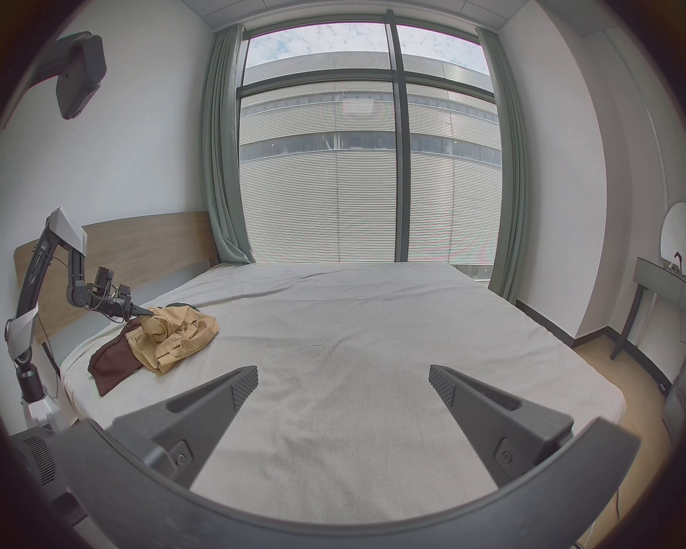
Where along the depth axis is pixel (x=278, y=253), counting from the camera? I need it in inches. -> Around 60.6 in.
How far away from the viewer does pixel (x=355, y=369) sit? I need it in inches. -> Around 16.8 in.
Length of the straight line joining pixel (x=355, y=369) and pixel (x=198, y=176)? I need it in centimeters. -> Around 182.8 cm.
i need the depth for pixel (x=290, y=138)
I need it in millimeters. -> Around 1277 mm.
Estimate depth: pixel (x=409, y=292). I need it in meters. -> Around 0.860 m.
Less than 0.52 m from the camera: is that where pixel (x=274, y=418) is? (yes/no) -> Yes.
